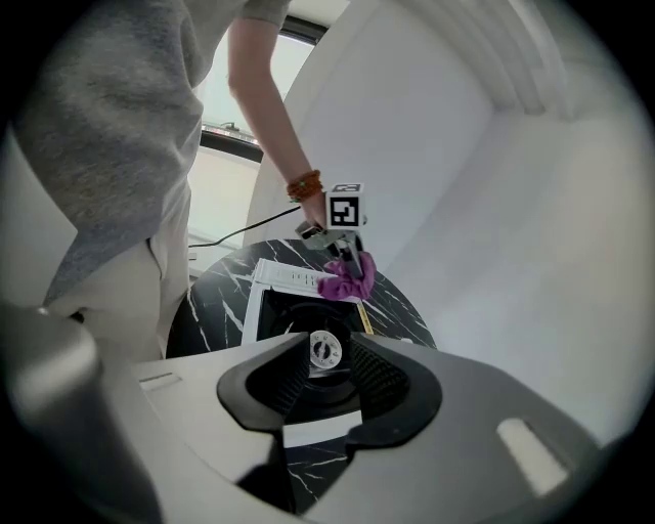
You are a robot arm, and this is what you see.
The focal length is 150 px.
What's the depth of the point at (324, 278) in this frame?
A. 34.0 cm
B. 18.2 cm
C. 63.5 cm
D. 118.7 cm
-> A
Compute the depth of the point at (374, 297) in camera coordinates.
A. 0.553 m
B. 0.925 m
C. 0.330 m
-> A
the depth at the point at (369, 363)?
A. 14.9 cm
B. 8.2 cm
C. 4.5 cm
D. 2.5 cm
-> B
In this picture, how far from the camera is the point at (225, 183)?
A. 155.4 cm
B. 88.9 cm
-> B
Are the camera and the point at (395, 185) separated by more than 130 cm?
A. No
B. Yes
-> A
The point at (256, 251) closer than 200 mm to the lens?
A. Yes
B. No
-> B
